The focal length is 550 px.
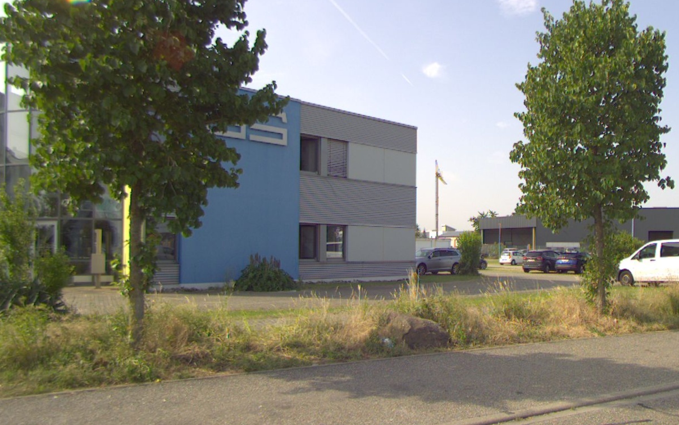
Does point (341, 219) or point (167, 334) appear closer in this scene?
point (167, 334)

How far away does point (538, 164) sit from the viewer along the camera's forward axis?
978 cm

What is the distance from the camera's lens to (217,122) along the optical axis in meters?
7.09

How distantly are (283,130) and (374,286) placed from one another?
671 cm

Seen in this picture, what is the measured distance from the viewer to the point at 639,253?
21.0 meters

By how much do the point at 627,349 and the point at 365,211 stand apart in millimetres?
16888

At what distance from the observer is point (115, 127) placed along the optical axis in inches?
268

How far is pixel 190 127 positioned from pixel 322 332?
3.33m

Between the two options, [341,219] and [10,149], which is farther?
[10,149]

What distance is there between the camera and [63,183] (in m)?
7.08

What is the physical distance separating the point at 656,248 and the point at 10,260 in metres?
20.7

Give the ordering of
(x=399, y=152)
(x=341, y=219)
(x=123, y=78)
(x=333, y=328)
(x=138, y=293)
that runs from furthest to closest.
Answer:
(x=399, y=152)
(x=341, y=219)
(x=333, y=328)
(x=138, y=293)
(x=123, y=78)

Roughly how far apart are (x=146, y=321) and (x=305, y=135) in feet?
53.8

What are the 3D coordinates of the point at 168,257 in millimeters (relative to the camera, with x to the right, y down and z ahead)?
(-5536, 1426, 18888)

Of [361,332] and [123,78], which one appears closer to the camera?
[123,78]

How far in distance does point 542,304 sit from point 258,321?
5.62 m

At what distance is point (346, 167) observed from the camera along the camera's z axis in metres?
23.3

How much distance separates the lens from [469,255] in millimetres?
29285

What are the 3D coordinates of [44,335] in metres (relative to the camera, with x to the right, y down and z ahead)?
(-3.44, 1.41, 6.94)

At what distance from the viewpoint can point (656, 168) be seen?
988 cm

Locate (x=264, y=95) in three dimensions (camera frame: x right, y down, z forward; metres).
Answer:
(-0.93, -1.43, 7.31)

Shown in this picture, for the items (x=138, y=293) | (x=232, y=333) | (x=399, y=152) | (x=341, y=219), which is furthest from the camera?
(x=399, y=152)

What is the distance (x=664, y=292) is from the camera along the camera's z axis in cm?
1123
